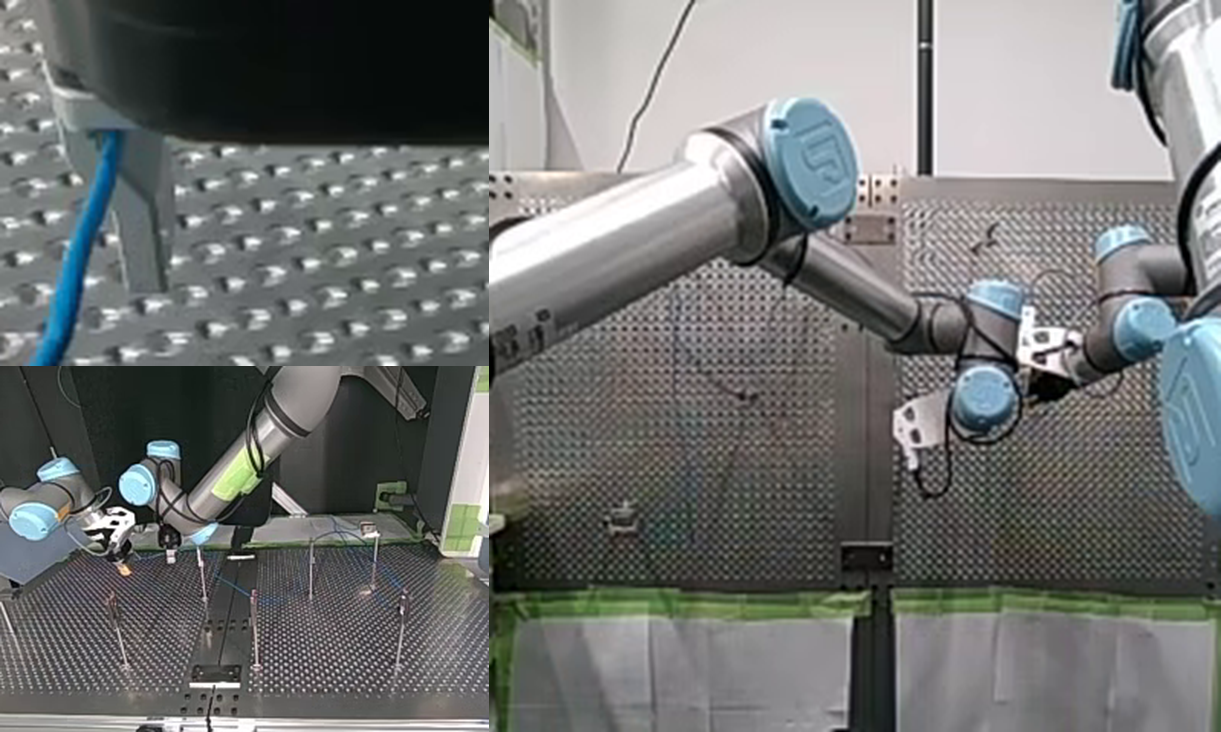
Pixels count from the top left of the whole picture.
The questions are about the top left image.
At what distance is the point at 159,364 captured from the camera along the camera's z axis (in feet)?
0.916

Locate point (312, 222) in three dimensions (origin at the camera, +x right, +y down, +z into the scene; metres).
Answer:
(0.023, 0.013, 0.338)

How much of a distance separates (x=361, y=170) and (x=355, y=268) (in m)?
0.052

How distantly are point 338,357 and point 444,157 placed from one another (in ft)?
0.375

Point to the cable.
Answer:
(57, 317)

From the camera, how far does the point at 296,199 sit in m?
0.346

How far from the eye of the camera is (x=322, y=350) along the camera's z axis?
299 mm

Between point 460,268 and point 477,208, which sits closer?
point 460,268

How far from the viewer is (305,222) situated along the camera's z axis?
13.23 inches

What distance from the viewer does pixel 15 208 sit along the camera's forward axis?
312 millimetres

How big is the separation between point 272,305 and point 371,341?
0.032m

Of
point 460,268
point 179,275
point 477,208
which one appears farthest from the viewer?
point 477,208

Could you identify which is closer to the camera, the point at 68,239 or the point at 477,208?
the point at 68,239

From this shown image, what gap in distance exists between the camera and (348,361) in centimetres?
29.4

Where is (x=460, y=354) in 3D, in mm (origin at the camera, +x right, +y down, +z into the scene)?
(66, 53, 305)

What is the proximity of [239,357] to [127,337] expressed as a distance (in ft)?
0.107

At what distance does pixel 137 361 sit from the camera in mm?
281

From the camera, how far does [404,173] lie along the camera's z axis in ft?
1.200
